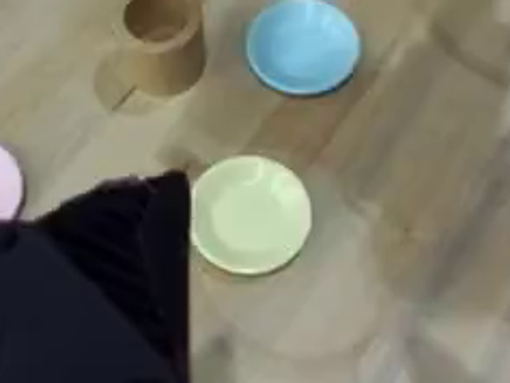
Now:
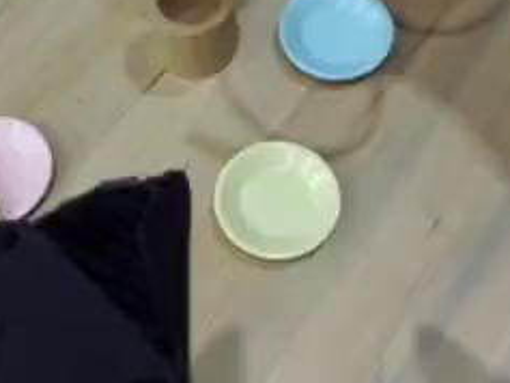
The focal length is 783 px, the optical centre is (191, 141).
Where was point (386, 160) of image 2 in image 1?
[355, 172]
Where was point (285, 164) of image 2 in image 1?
[255, 179]
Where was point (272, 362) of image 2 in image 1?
[249, 374]
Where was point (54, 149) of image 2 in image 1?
[24, 170]
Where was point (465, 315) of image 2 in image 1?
[439, 323]
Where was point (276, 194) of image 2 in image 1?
[247, 209]
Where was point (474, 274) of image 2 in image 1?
[445, 283]
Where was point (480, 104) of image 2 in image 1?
[446, 114]
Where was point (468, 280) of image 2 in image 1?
[439, 289]
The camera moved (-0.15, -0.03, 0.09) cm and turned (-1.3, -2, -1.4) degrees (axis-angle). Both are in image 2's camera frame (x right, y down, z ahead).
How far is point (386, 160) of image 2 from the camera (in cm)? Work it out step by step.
In image 1: (355, 172)
Lens distortion: small
Without the rotation = (355, 172) rotated by (1.3, 2, 1.4) degrees = (383, 159)
Shift in x = 383 - 386 = -3 px, too small to triangulate
Depth by eye ≈ 51.3 cm
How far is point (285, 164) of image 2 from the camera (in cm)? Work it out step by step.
In image 1: (255, 179)
Lens distortion: small
Without the rotation = (255, 179) rotated by (1.3, 2, 1.4) degrees = (282, 163)
Shift in x = 282 - 285 = -3 px, too small to triangulate
Depth by eye ≈ 51.2 cm
